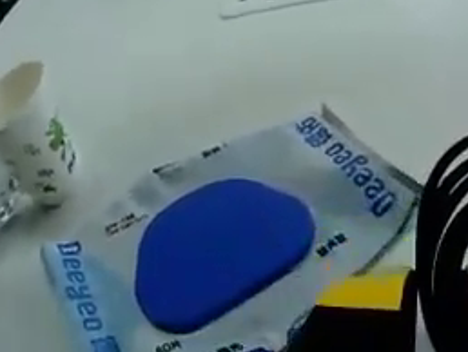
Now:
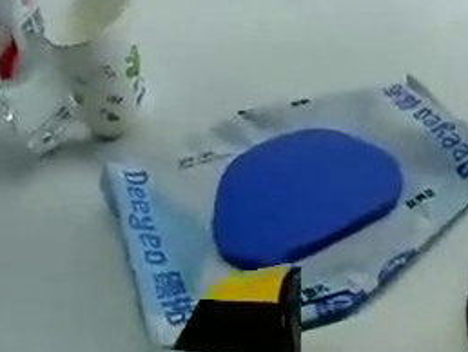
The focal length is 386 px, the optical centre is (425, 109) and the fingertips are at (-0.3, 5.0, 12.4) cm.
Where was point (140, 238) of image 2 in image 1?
[77, 308]
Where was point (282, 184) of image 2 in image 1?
[196, 242]
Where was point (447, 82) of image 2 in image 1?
[380, 100]
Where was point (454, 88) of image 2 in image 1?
[388, 105]
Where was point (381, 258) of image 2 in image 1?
[291, 314]
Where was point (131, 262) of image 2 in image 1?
[72, 330]
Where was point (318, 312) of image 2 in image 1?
out of view
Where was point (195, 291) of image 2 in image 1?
out of view
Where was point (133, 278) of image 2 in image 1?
[76, 345]
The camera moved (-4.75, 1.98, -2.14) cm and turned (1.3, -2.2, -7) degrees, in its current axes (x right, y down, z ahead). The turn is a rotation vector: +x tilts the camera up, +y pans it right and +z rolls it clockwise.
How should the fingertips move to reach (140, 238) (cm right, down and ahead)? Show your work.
In image 1: (77, 308)
Lens distortion: too large to triangulate
Depth by eye ≈ 14.1 cm
Right of the camera ≈ -13.9 cm
Down from the camera ≈ 6.3 cm
Offset = (right, down, depth) - fingertips = (-13.9, 6.3, 14.1) - (-0.3, 5.0, 12.4) = (-13.6, 1.3, 1.7) cm
Between the fingers? no
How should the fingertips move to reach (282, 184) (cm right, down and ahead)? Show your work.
In image 1: (196, 242)
Lens distortion: too large to triangulate
Depth by eye ≈ 19.3 cm
Right of the camera ≈ -7.7 cm
Down from the camera ≈ 4.0 cm
Offset = (right, down, depth) - fingertips = (-7.7, 4.0, 19.3) - (-0.3, 5.0, 12.4) = (-7.4, -1.0, 6.9) cm
Between the fingers? no
